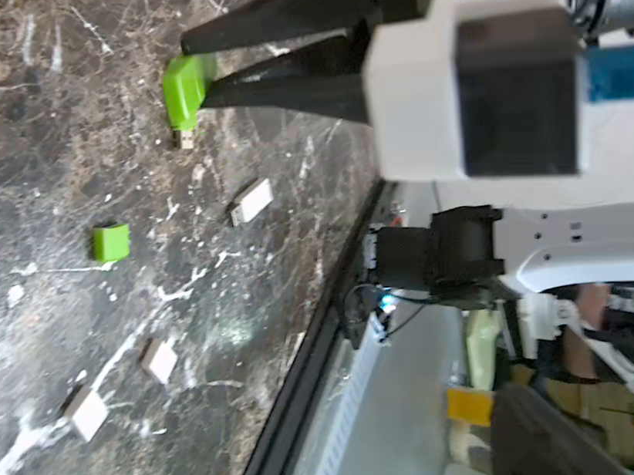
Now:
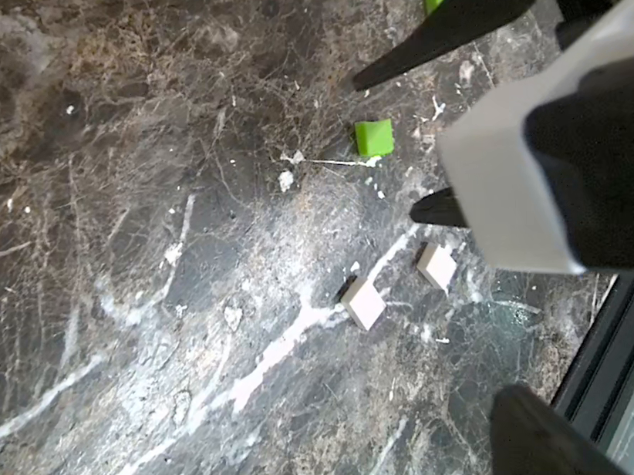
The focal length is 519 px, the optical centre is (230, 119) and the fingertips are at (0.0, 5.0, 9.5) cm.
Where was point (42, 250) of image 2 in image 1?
out of view
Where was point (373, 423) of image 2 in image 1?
out of view
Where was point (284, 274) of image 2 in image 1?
[4, 398]
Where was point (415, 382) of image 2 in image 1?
out of view
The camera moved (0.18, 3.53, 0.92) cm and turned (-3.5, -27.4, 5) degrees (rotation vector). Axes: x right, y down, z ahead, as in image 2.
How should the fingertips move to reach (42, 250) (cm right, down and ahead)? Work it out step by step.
Match in image 1: out of view, so can't triangulate
Estimated depth ≈ 19.6 cm
Right of the camera ≈ -7.1 cm
Down from the camera ≈ 4.6 cm
Offset = (right, down, depth) − fingertips = (-7.1, 4.6, 19.6) − (0.0, 5.0, 9.5) = (-7.1, -0.4, 10.1) cm
Would closing now pinch that exact spot? no
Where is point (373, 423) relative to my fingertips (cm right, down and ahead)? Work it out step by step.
Match in image 1: out of view, so can't triangulate
Estimated depth ≈ 25.9 cm
Right of the camera ≈ 7.2 cm
Down from the camera ≈ 14.2 cm
Offset = (right, down, depth) − fingertips = (7.2, 14.2, 25.9) − (0.0, 5.0, 9.5) = (7.2, 9.2, 16.4) cm
Would closing now pinch that exact spot? no
